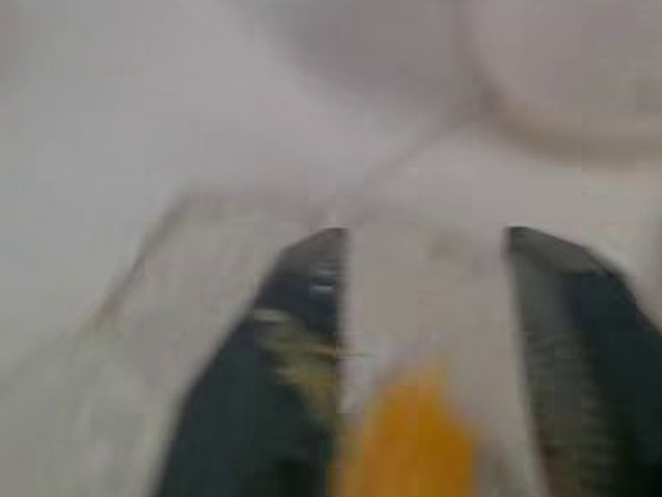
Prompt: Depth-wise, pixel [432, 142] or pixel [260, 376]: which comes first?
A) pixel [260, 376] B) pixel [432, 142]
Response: A)

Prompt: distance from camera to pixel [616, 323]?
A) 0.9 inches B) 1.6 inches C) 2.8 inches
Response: C)

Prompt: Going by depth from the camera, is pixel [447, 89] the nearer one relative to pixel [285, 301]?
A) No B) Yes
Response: A)

